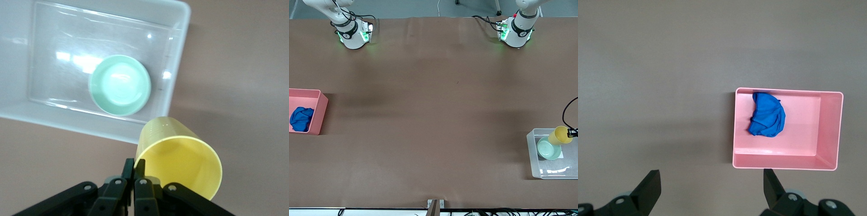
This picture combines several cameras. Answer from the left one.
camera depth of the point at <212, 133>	16.0 inches
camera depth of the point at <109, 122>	14.8 inches
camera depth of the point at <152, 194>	4.0 inches
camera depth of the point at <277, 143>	16.1 inches
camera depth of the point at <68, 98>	15.7 inches
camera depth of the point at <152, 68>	15.0 inches
